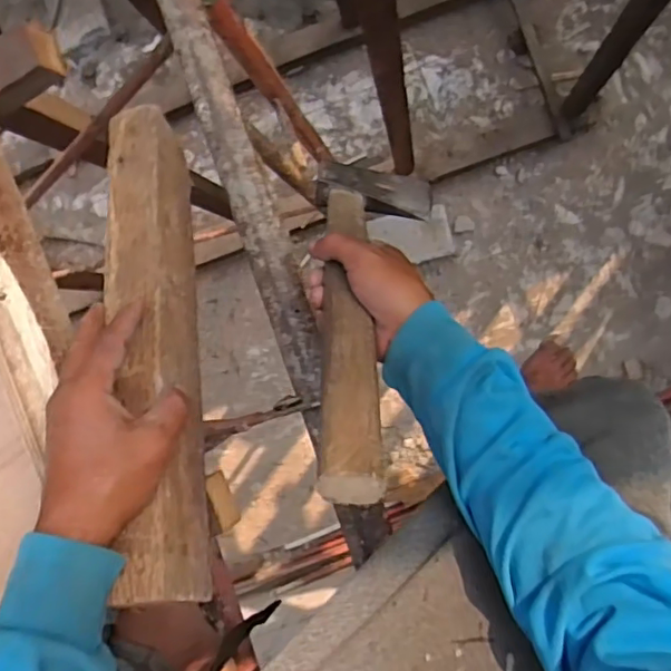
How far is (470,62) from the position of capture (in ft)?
7.980

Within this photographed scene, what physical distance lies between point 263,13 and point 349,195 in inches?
95.45

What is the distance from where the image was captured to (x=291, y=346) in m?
0.591

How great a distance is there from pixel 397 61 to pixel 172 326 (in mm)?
1141

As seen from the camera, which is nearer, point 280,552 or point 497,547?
point 497,547

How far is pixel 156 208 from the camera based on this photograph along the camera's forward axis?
1.619 ft

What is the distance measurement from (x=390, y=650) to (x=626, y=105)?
2.528 meters

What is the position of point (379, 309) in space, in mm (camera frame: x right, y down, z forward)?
(32, -19, 444)

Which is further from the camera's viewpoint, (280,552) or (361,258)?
(280,552)

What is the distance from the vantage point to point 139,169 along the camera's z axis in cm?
51.1

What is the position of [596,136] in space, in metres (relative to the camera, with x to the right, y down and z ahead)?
(1.056, -0.804, 2.450)

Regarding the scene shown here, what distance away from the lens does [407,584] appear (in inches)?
16.60

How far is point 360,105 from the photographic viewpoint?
247.8 cm

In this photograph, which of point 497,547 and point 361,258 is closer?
point 497,547

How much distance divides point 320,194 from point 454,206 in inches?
78.39

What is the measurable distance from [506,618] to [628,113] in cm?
249.7

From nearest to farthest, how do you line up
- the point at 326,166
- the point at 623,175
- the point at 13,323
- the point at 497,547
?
the point at 497,547 < the point at 13,323 < the point at 326,166 < the point at 623,175

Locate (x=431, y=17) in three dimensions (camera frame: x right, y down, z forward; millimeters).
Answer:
(387, -1276, 2434)

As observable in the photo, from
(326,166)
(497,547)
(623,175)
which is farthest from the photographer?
(623,175)

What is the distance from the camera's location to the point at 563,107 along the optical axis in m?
2.298

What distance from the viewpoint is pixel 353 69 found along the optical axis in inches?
97.38

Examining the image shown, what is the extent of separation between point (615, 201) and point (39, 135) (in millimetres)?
2125

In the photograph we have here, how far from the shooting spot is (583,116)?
232.8 centimetres
